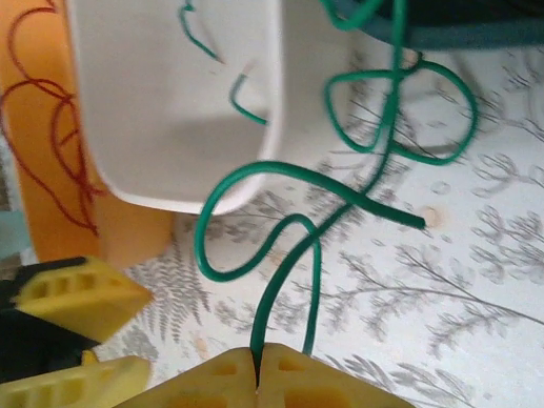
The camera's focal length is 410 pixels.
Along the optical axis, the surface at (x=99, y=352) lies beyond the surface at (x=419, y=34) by 360 millimeters.
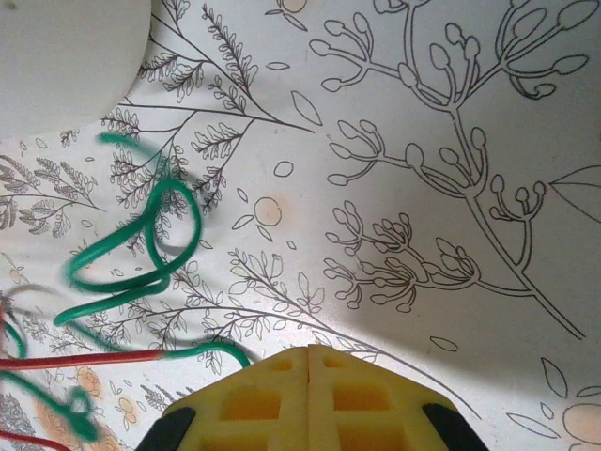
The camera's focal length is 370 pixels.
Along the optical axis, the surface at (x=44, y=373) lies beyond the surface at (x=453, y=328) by 108 millimeters.
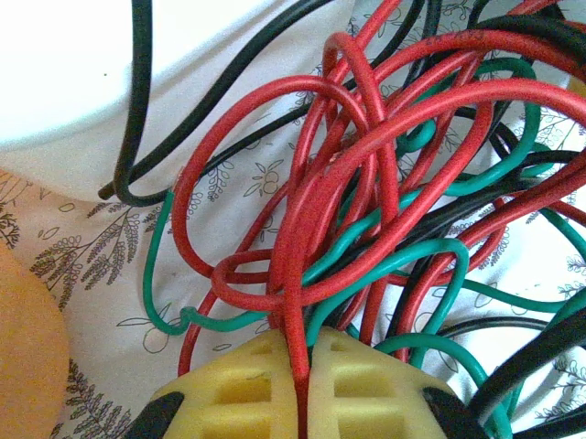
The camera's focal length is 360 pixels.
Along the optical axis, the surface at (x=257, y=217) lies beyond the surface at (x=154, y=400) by 61 millimeters.
